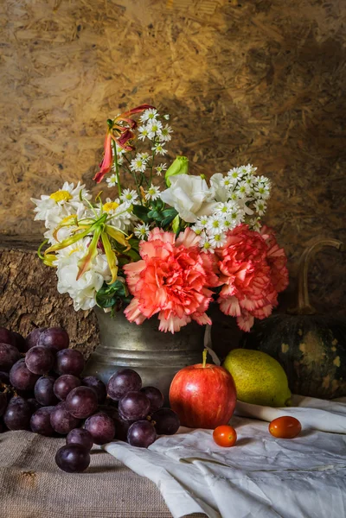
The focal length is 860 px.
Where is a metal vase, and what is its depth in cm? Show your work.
Location: (144, 350)
Opposite edges: (96, 348), (201, 352)
Size in pixels = √((201 − 96)² + (352 − 348)²) = 105 px
Real size ≈ 12.0 cm
Distance from the camera = focal length × real size / size in pixels = 860 × 12.0 / 105 = 98.3 cm
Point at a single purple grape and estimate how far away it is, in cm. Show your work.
Location: (17, 413)
Opposite edges: (16, 429), (19, 396)
Size in pixels = √((19 − 16)² + (429 − 396)²) = 33 px
Real size ≈ 3.5 cm
Distance from the camera = focal length × real size / size in pixels = 860 × 3.5 / 33 = 91.2 cm
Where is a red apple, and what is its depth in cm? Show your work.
Location: (203, 395)
Opposite edges: (189, 365), (217, 426)
Size in pixels = √((217 − 189)² + (426 − 365)²) = 67 px
Real size ≈ 7.2 cm
Distance from the camera = focal length × real size / size in pixels = 860 × 7.2 / 67 = 92.4 cm
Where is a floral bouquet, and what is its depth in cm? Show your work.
Location: (163, 234)
Opposite edges: (32, 199), (286, 275)
Size in pixels = √((286 − 32)² + (275 − 199)²) = 265 px
Real size ≈ 29.4 cm
Distance from the camera = focal length × real size / size in pixels = 860 × 29.4 / 265 = 95.4 cm
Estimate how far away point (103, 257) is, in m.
0.932
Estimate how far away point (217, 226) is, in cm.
93.4
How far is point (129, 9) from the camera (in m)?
1.264
